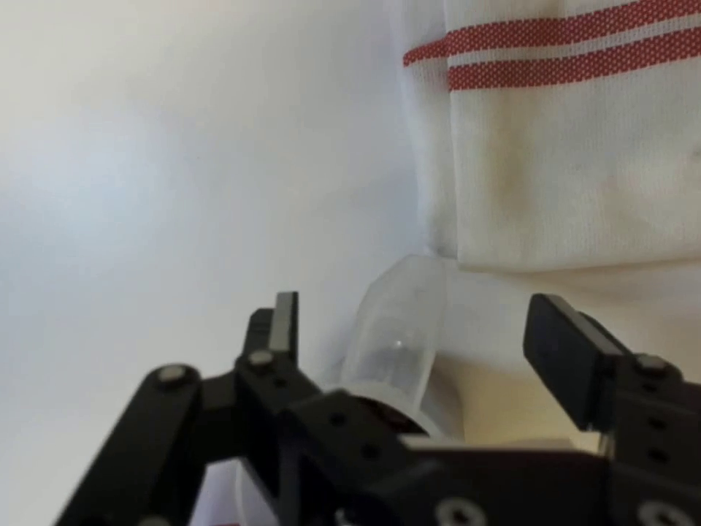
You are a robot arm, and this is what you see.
- Can you tell if pixel x=308, y=396 is closer to the camera than pixel x=123, y=394?
- Yep.
- Order pixel x=137, y=361 and pixel x=370, y=77 by distance to the camera: which is closest?
- Pixel x=370, y=77.
- Out of pixel x=215, y=370 and pixel x=575, y=272, which is closer in?
- Pixel x=575, y=272.
- distance from camera to pixel x=104, y=367?
- ~12.1 in.
- Between pixel x=123, y=394 and pixel x=215, y=370, how far is it?
- ~2.5 in.
- Work out how far pixel x=575, y=272 is from pixel x=104, y=367.
- ~10.2 in.
